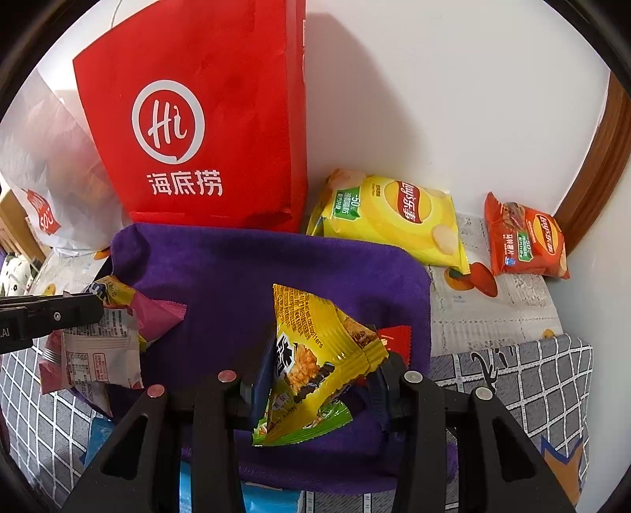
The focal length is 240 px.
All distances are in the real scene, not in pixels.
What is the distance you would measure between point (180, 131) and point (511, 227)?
0.397 meters

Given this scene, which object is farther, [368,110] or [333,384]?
[368,110]

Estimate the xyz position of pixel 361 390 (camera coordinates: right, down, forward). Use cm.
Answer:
(2.9, 8.7, 15.7)

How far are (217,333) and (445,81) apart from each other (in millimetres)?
354

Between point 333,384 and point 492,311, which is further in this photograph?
point 492,311

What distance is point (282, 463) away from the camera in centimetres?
13.0

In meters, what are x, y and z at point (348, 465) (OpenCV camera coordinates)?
(0.019, 0.136, 0.127)

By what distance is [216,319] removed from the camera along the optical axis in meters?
0.206

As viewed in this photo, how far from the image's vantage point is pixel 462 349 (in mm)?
192

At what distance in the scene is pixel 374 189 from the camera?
26.1cm

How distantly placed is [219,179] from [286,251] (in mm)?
94

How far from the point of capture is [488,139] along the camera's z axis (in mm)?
228

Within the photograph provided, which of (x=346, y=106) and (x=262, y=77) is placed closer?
(x=262, y=77)

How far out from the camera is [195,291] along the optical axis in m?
0.223

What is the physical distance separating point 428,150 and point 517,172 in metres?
0.157

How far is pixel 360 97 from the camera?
8.62 inches

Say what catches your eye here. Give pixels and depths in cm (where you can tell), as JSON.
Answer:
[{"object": "green packet", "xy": [311, 425]}, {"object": "yellow snack packet", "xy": [315, 339], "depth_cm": 8.5}, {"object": "yellow crisp bag", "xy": [394, 217], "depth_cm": 24.7}, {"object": "tall red paper bag", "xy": [196, 130], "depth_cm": 15.5}, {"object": "small red packet", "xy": [396, 339], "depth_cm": 16.9}]

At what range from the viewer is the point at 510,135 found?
0.698 ft
